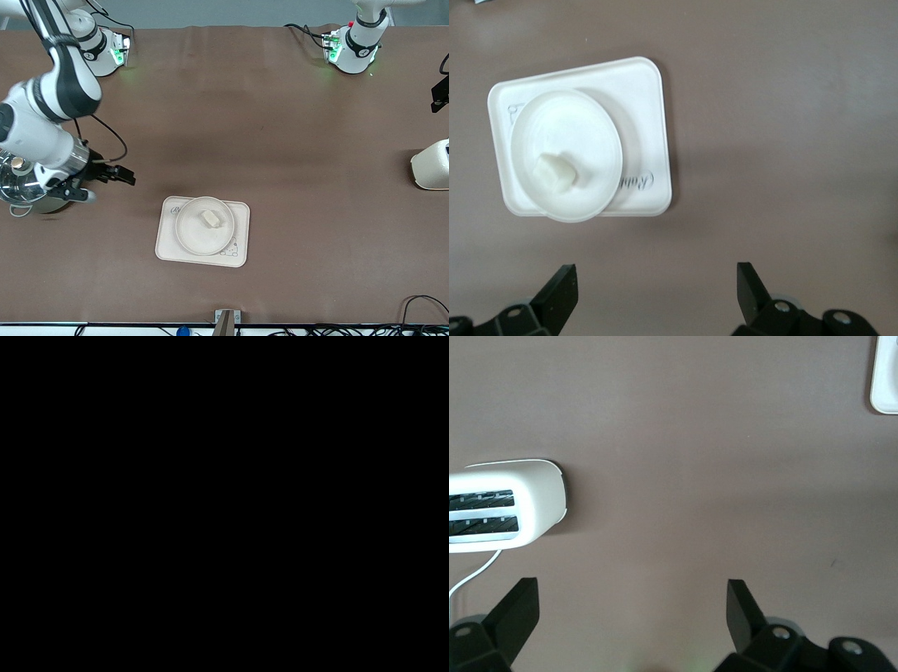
<question>whats the distance to the toaster near (486, 506) from the gripper fingers
(in m)</question>
<answer>0.445 m.</answer>
